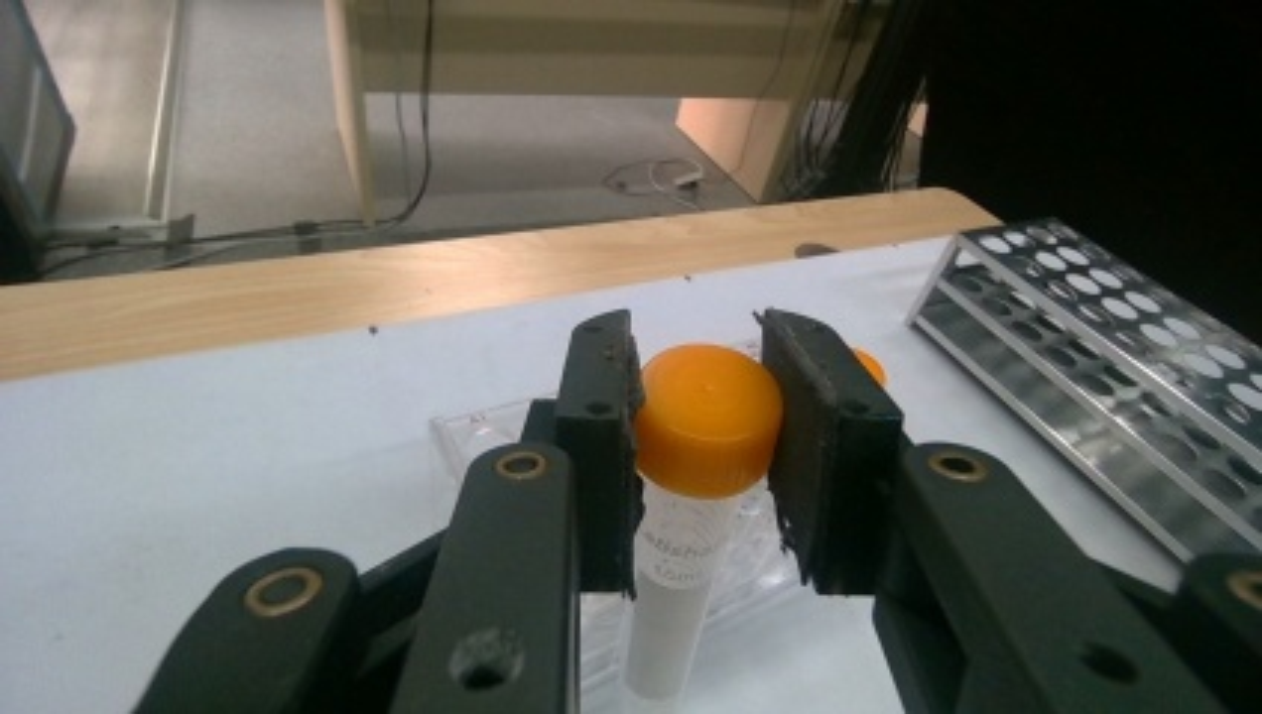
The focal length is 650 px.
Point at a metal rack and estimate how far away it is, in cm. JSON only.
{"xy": [1049, 349], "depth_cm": 36.6}
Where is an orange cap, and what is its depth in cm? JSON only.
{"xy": [706, 420], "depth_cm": 9.6}
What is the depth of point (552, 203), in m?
1.784
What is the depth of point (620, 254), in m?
0.474
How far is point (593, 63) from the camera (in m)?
1.482
